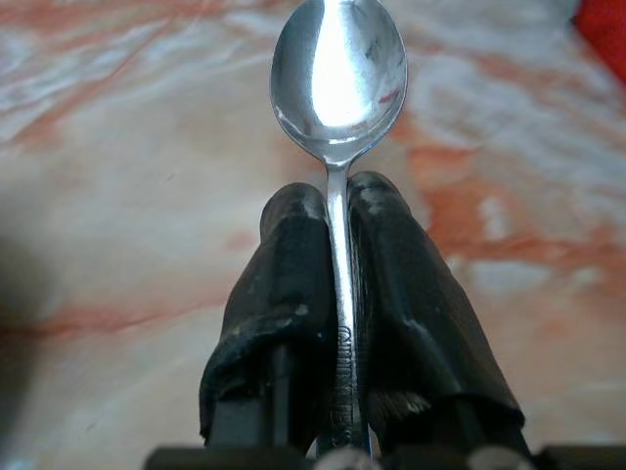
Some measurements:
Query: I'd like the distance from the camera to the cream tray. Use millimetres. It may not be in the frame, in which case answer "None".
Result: None
Query: Give the 3D distance separating point [194, 268] and point [606, 412]. Use millimetres.
Result: 158mm
Query: Locate the spoon and estimate the distance from the camera (millimetres). It may not be in the frame, in which case answer "None".
Result: [339, 79], 111mm
